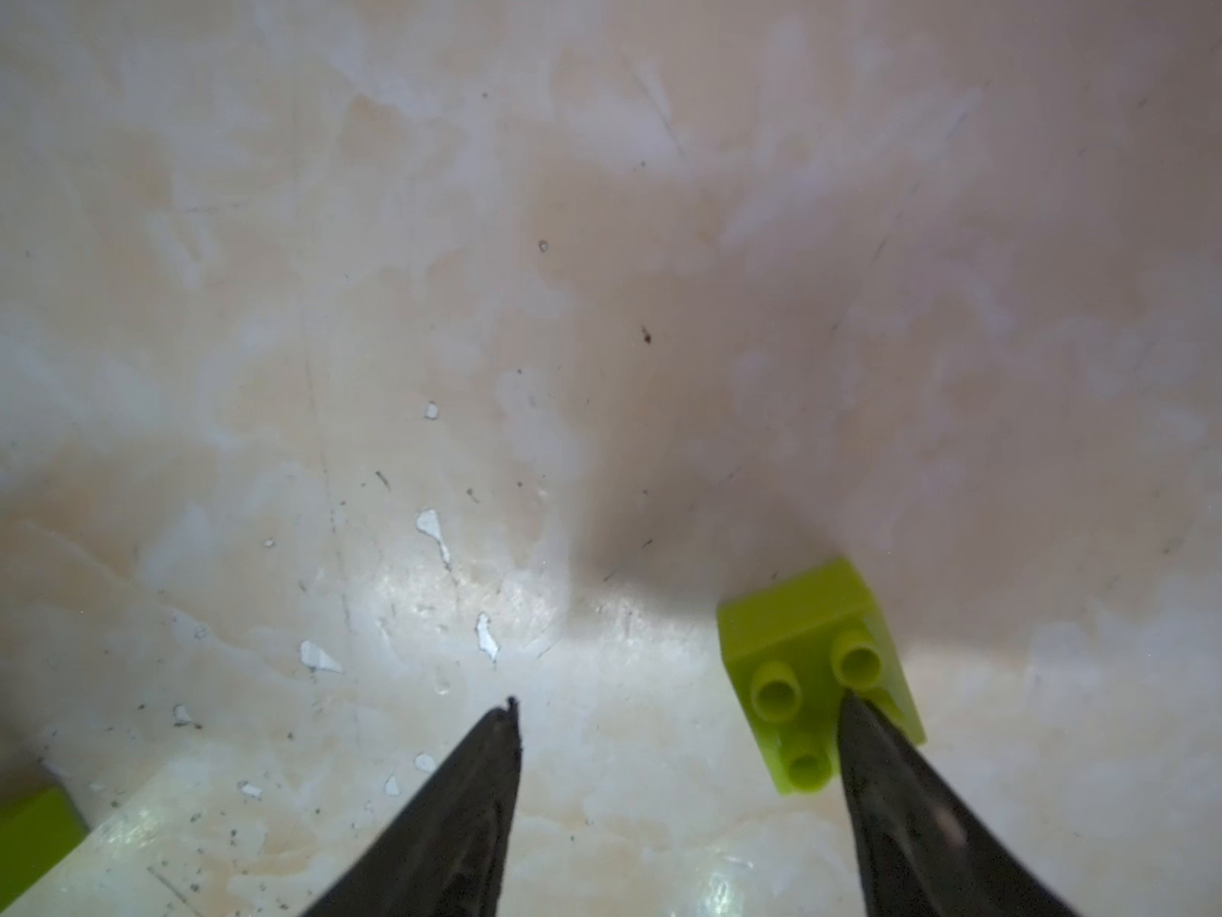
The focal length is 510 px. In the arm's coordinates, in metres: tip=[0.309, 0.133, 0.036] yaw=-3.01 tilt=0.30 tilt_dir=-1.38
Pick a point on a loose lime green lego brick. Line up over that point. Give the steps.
Loose lime green lego brick: pixel (819, 674)
Spot straight below the gripper: (684, 656)
Offset right in the picture: about 0.027 m
Offset up in the picture: about 0.007 m, ignoring height (the point only appears below the landing spot because of the viewpoint)
Picture right, in the arm's axes = (cos(yaw), sin(yaw)) = (cos(-3.01), sin(-3.01)) = (-0.991, -0.131)
Picture up, in the arm's axes = (-sin(yaw), cos(yaw)) = (0.131, -0.991)
Move = offset right * picture right + offset up * picture up = 0.027 * (-0.991, -0.131) + 0.007 * (0.131, -0.991) = (-0.026, -0.010) m
Target = tip + move = (0.309, 0.133) + (-0.026, -0.010) = (0.283, 0.123) m
Distance to move = sqrt((-0.026)^2 + (-0.010)^2) = 0.028 m
Lined up before moving (within 0.02 m)? 0.028 >= 0.02, so no
